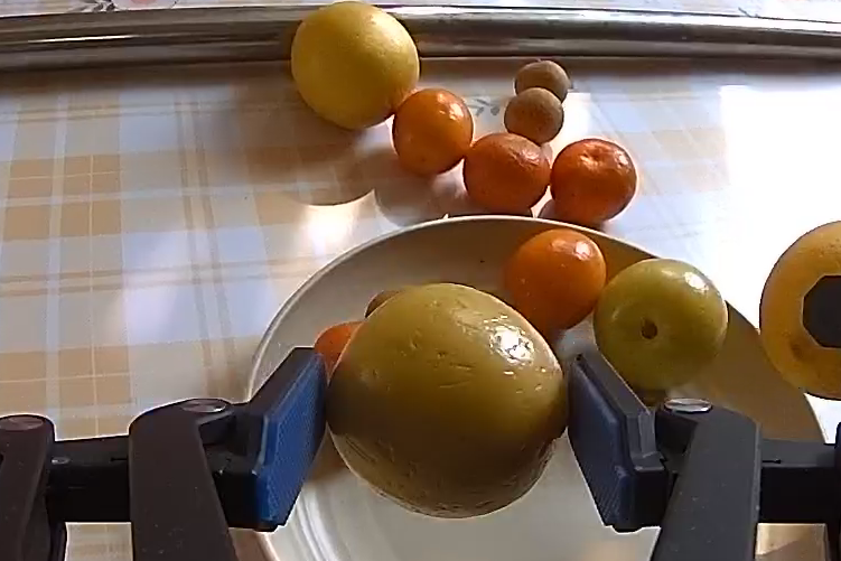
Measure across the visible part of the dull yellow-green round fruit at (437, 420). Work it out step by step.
Actual size ≈ 4.1 cm
Edges: (396, 499), (501, 301)
Size in the image = √((501 - 396)² + (499 - 301)²) = 224 px
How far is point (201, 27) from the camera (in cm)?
39.1
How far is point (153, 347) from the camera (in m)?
0.276
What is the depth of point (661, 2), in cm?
56.8
